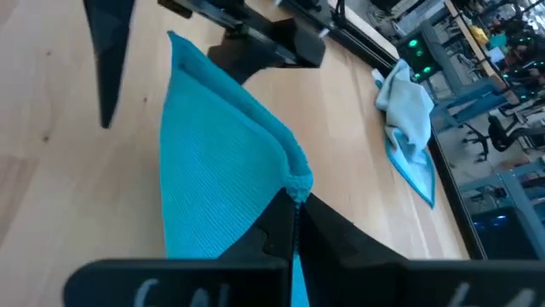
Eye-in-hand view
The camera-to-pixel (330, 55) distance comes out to 49.5 cm.
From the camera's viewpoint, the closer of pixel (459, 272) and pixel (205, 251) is pixel (459, 272).
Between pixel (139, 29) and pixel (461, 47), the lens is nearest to pixel (139, 29).
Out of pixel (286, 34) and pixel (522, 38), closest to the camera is pixel (286, 34).
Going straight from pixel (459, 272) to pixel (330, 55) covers 50.4 cm.
